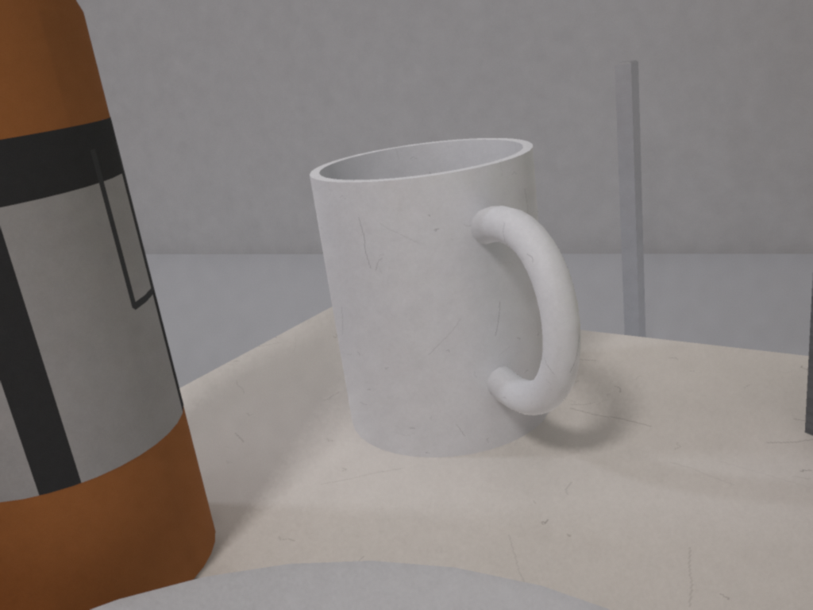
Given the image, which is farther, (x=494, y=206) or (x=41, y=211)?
(x=494, y=206)

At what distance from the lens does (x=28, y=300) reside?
0.154m

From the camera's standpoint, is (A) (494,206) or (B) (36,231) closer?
(B) (36,231)

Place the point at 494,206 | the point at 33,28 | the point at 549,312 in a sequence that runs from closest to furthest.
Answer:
the point at 33,28 < the point at 549,312 < the point at 494,206

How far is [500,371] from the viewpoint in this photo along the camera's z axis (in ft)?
0.747

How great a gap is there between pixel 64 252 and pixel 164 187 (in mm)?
3920

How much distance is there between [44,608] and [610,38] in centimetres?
286.1

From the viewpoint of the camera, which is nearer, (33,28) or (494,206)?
(33,28)

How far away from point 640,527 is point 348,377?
0.103 meters

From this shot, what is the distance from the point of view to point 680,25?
260.5 centimetres

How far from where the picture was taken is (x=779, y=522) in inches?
7.33

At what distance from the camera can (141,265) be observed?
0.589 feet

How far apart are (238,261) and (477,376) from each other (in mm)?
3536

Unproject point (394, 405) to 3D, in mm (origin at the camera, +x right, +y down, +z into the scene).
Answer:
(-4, 31, 234)

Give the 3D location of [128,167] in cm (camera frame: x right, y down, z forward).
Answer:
(-144.7, -71.2, 391.1)

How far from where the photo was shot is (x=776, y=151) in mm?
2618

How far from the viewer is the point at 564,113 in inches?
113.20

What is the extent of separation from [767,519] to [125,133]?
4.064 metres

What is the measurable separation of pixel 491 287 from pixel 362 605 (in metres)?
0.100

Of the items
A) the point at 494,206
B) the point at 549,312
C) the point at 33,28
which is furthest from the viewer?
the point at 494,206

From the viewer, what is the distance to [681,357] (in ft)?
0.918

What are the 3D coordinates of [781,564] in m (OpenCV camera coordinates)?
(0.086, 0.059, 0.173)

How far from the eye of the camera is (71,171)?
157 mm
